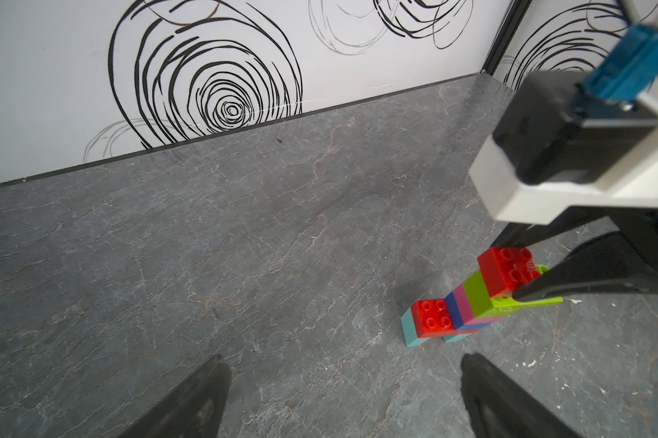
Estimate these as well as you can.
remaining fingertip advance to the giraffe at (468, 306): 4.2 in
the red top brick at (504, 268) ahead of fingertips along the gripper's axis: 3.4 in
L/R of the giraffe at (468, 306) w.r.t. gripper: right
